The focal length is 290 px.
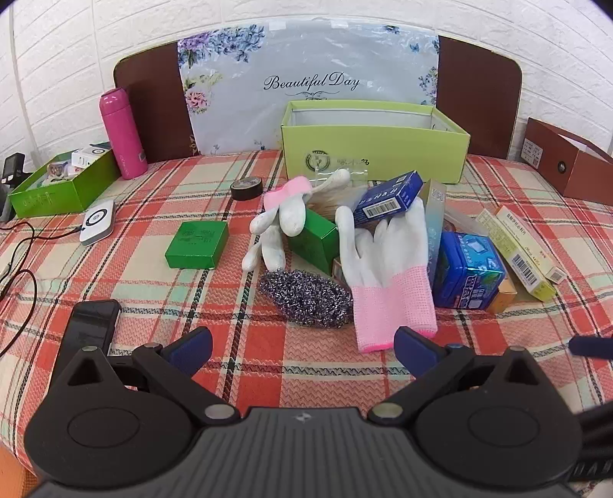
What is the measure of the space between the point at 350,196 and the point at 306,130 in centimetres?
13.5

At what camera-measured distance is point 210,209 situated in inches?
14.96

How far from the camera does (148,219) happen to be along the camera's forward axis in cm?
37.1

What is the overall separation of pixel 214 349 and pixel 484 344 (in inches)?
9.38

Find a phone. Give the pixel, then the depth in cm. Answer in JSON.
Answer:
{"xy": [94, 324], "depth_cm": 23.4}

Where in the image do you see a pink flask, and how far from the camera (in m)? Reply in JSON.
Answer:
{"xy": [123, 132], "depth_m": 0.444}

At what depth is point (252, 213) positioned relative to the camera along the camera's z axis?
0.367 metres

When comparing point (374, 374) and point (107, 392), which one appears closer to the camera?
point (107, 392)

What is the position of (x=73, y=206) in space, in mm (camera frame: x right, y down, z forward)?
(-437, -101, 407)

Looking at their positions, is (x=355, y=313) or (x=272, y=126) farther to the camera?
(x=272, y=126)

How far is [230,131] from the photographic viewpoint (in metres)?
0.516

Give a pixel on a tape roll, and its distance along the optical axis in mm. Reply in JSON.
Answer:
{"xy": [247, 189], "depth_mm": 378}

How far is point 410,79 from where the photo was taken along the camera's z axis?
42.5 cm

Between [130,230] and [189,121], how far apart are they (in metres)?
0.274

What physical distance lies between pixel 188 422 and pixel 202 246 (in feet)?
0.865

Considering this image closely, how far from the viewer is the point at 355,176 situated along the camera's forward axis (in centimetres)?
40.6

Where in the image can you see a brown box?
(563, 165)

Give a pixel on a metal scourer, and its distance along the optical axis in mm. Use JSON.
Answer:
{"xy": [307, 293], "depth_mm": 227}

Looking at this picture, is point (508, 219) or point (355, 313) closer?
point (355, 313)

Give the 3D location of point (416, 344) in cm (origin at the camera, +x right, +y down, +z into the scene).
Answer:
(4.7, 3.5, 10.7)

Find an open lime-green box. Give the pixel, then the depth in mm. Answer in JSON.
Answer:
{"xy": [374, 153], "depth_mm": 378}

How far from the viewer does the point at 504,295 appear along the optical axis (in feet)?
0.717

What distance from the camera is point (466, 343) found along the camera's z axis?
8.38 inches
